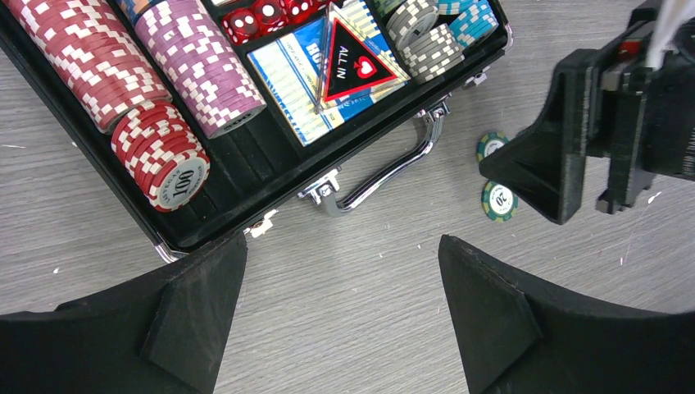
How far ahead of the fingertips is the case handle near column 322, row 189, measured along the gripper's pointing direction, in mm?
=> 66mm
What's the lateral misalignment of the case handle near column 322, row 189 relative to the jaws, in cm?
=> left by 1.2cm
